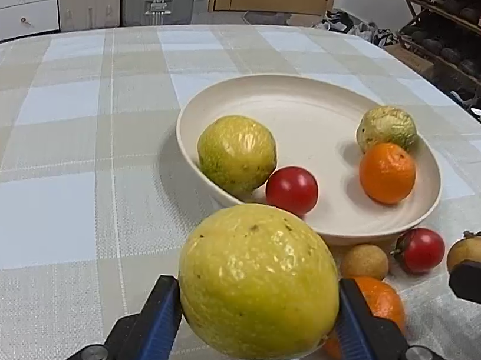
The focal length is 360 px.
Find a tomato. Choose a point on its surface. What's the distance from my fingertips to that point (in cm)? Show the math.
Where the fingertips would meet: at (255, 285), depth ≈ 13.1 cm
Tomato: at (290, 186), depth ≈ 20.8 cm
Ahead = object depth − fingertip depth = 20.8 − 13.1 = 7.7 cm
Right of the fingertips ≈ 2.0 cm
Down from the fingertips ≈ -3.7 cm
Distance = √(ahead² + right² + down²) = √(7.7² + 2.0² + (-3.7)²) = 8.8 cm
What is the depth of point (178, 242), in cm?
20.0
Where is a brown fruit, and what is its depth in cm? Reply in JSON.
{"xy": [477, 247], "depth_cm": 14.7}
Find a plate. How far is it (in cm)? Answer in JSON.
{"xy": [313, 117], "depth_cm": 31.5}
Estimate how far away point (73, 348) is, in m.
0.141
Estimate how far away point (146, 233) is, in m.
0.200
